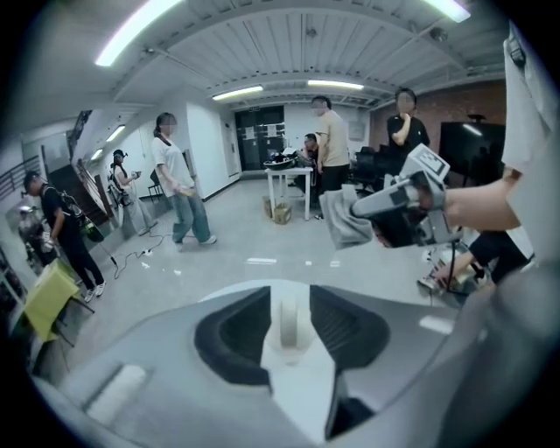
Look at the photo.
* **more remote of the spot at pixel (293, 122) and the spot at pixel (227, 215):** the spot at pixel (293, 122)
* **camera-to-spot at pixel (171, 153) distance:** 97 centimetres
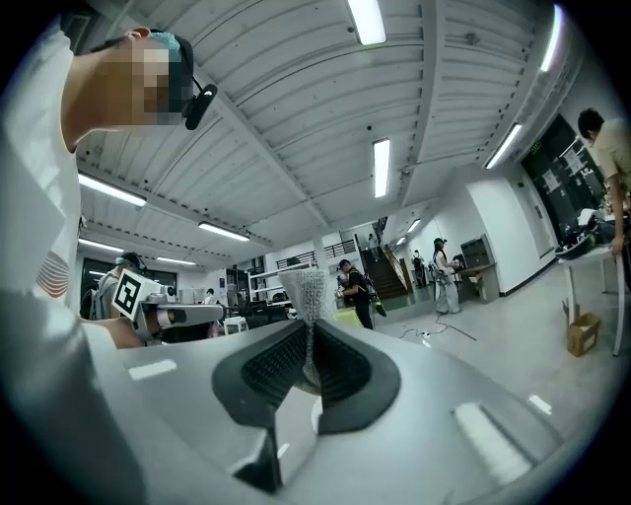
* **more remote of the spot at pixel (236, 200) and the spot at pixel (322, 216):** the spot at pixel (322, 216)
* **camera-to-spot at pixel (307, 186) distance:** 258 centimetres
